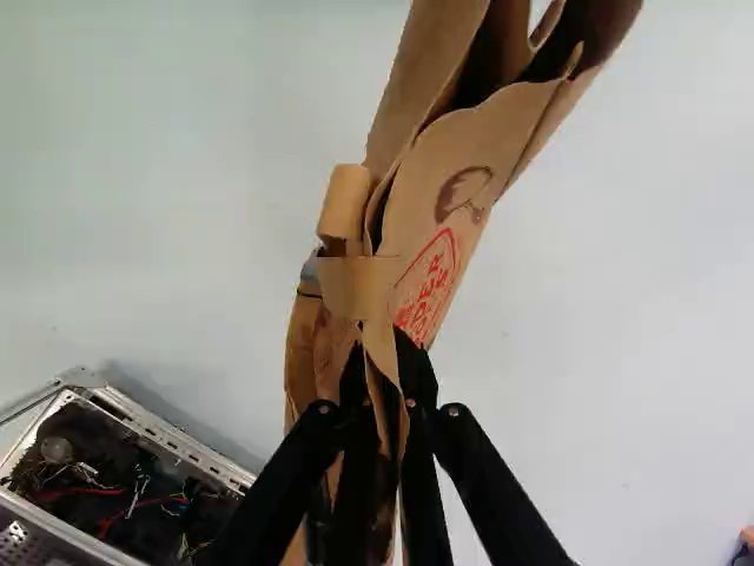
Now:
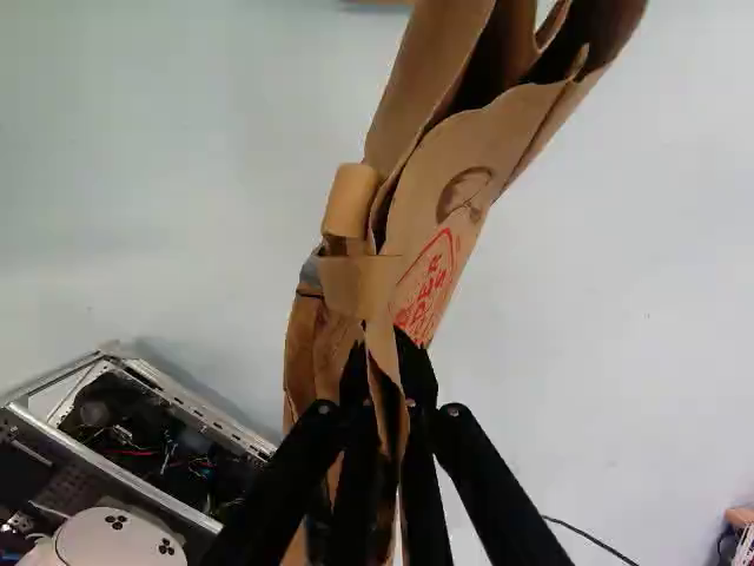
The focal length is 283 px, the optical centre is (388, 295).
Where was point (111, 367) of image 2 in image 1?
[75, 396]
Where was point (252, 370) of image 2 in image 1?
[233, 396]
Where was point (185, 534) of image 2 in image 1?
out of view
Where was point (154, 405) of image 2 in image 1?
[123, 438]
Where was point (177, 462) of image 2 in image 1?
[148, 501]
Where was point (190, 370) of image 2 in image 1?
[165, 396]
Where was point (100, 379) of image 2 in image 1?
[63, 410]
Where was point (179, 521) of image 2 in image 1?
out of view
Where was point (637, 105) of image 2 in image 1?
[665, 99]
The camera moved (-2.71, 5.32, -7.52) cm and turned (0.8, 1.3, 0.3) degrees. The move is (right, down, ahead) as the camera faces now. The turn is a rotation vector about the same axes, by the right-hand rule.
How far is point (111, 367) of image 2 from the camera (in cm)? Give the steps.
In image 1: (75, 396)
Lens distortion: too large to triangulate
Depth by eye ~ 56.8 cm
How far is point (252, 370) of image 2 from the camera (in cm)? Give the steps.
In image 1: (233, 396)
Lens distortion: small
With the camera's turn undone = (233, 396) rotated by (-0.8, -1.3, -0.3) degrees = (224, 403)
Disparity in y = 403 - 370 = 33 px
Pixels from centre = 403 - 295 = 108 px
Depth = (focal length * move down - pixels from centre * move ahead) / disparity = (283 * 5.32 - 108 * (-7.52)) / 33 = (1505.56 - (-812.16)) / 33 = 2317.72 / 33 = 70.2 cm
